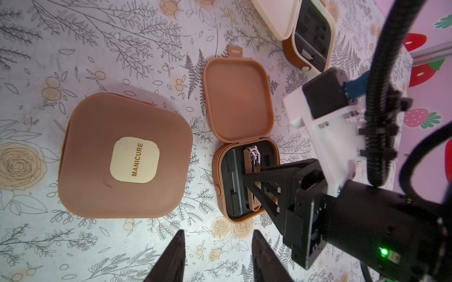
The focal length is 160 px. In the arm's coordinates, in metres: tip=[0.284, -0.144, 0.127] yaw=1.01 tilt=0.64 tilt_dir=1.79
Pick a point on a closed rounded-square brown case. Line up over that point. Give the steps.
Closed rounded-square brown case: at (125, 156)
Spot straight below the gripper: (183, 193)
Error right in the image: about -0.053 m
Error up in the image: about 0.041 m
Image right, in the arm's axes = (cos(yaw), sin(yaw)) = (cos(1.01), sin(1.01)) = (0.532, 0.847)
Image up, in the arm's axes = (-sin(yaw), cos(yaw)) = (-0.847, 0.532)
Move = error right * image right + error up * image up = -0.053 * (0.532, 0.847) + 0.041 * (-0.847, 0.532) = (-0.063, -0.023) m
Target = tip + move = (0.284, -0.144) + (-0.063, -0.023) = (0.221, -0.167) m
Length of the move = sqrt((-0.063)^2 + (-0.023)^2) = 0.067 m
Already lined up (within 0.02 m)? 0.067 >= 0.02, so no
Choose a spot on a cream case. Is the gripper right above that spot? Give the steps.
Cream case: at (276, 14)
Spot straight below the gripper: (183, 193)
Error right in the image: about 0.131 m
Error up in the image: about 0.217 m
Image right, in the arm's axes = (cos(yaw), sin(yaw)) = (cos(1.01), sin(1.01)) = (0.532, 0.847)
Image up, in the arm's axes = (-sin(yaw), cos(yaw)) = (-0.847, 0.532)
Move = error right * image right + error up * image up = 0.131 * (0.532, 0.847) + 0.217 * (-0.847, 0.532) = (-0.114, 0.226) m
Target = tip + move = (0.284, -0.144) + (-0.114, 0.226) = (0.170, 0.082) m
Length of the move = sqrt((-0.114)^2 + 0.226^2) = 0.253 m
Lined up (within 0.02 m)? 0.253 >= 0.02, so no
